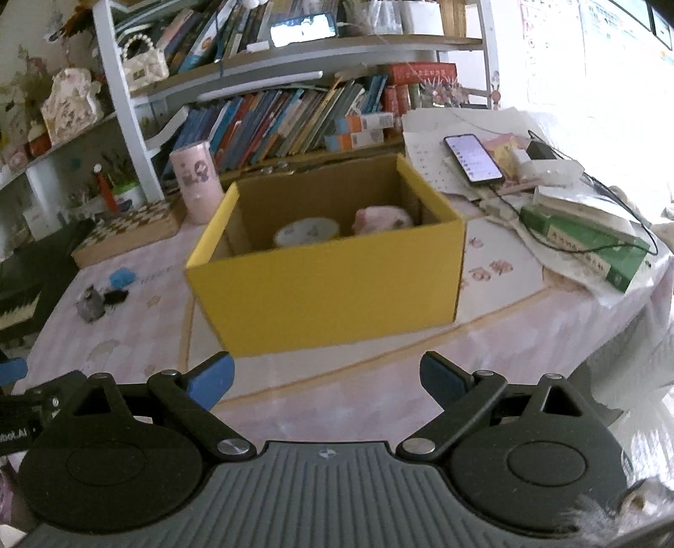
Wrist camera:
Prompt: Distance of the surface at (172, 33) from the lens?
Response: 50.6 cm

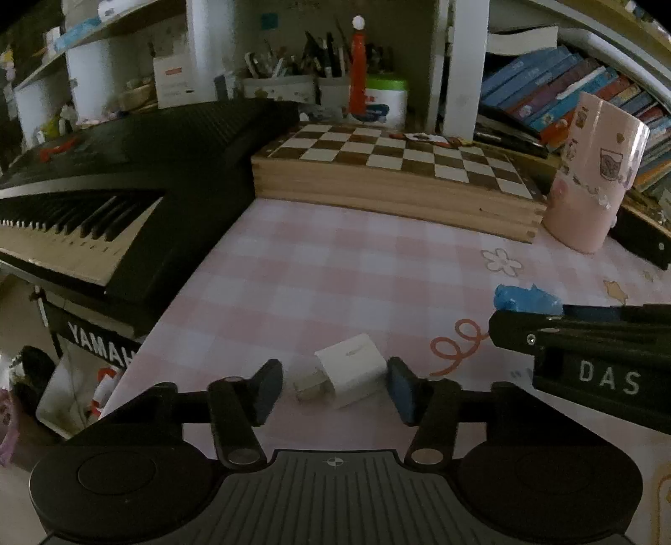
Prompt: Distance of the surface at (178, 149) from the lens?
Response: 31.3 cm

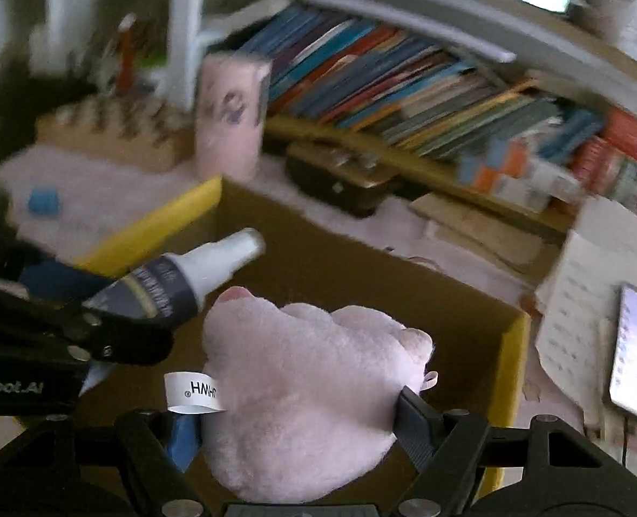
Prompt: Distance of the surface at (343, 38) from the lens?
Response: 55.3 cm

